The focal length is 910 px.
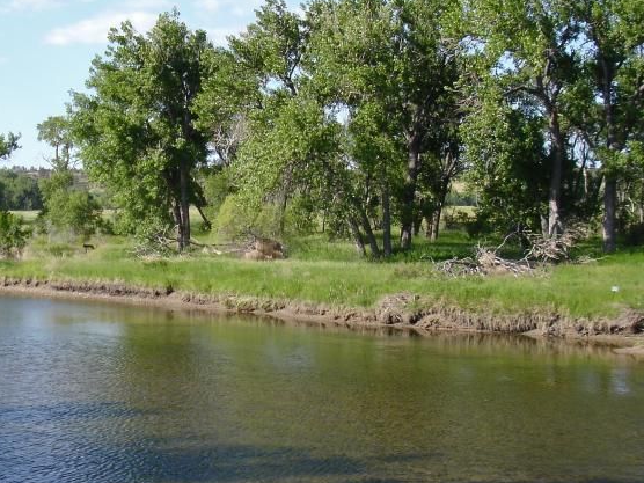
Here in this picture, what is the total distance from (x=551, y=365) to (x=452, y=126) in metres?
23.1

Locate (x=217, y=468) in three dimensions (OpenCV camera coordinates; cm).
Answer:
(-200, 436, 1722)

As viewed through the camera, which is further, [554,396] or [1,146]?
[1,146]

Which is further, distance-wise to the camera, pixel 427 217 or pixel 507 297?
pixel 427 217

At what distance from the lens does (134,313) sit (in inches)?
1653

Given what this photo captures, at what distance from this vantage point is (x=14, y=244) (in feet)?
188

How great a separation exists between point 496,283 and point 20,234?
108ft

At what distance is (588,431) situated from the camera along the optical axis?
21.9 meters

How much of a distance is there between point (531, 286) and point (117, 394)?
68.2ft

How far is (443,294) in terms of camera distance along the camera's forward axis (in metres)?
39.1

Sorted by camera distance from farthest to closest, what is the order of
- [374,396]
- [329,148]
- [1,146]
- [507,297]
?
[1,146] → [329,148] → [507,297] → [374,396]

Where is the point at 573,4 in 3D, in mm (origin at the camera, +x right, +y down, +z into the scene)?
(11782, -11156, 45853)

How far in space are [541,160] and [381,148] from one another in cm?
894

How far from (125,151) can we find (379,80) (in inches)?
707

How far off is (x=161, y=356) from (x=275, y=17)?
27.6 meters

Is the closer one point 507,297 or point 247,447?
point 247,447

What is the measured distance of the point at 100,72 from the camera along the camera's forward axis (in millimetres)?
58235

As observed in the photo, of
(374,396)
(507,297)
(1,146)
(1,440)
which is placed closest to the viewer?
(1,440)

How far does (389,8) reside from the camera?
48016 mm

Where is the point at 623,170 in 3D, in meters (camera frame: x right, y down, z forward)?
(13.96, -3.22, 44.89)

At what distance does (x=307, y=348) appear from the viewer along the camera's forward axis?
3274cm

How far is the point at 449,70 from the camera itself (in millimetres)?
49664

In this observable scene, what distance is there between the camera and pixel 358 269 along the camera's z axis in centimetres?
4378
